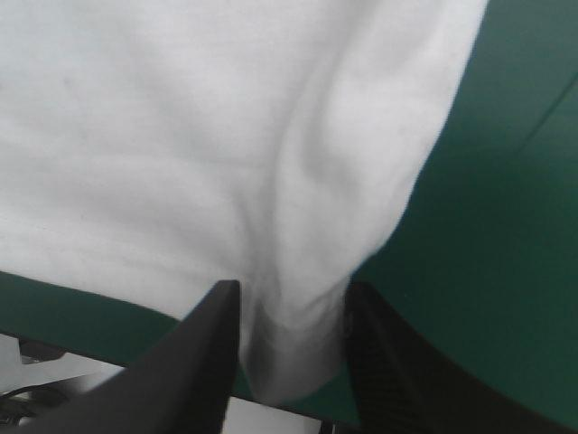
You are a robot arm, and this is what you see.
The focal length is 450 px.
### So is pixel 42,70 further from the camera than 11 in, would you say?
Nope

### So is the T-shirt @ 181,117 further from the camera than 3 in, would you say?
Yep

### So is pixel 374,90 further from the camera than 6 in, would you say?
Nope

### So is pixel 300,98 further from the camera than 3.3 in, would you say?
Yep

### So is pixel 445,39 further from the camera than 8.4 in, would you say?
Nope

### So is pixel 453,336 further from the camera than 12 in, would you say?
Nope

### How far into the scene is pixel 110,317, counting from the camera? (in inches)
About 6.3 in

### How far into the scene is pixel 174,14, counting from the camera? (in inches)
About 4.4 in

